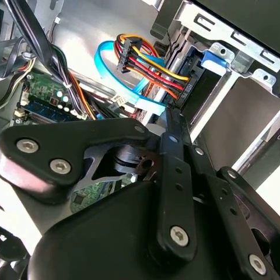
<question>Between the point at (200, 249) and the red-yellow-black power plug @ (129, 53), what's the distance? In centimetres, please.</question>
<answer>roughly 13.1 centimetres</answer>
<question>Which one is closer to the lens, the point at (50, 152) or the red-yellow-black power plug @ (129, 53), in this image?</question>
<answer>It's the point at (50, 152).</answer>
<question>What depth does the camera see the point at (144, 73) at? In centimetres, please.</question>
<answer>15.9 centimetres or so.</answer>
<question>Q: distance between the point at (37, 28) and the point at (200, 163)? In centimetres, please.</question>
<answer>They're about 16.4 centimetres apart.</answer>
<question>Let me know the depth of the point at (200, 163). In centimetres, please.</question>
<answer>Its depth is about 11.2 centimetres.</answer>
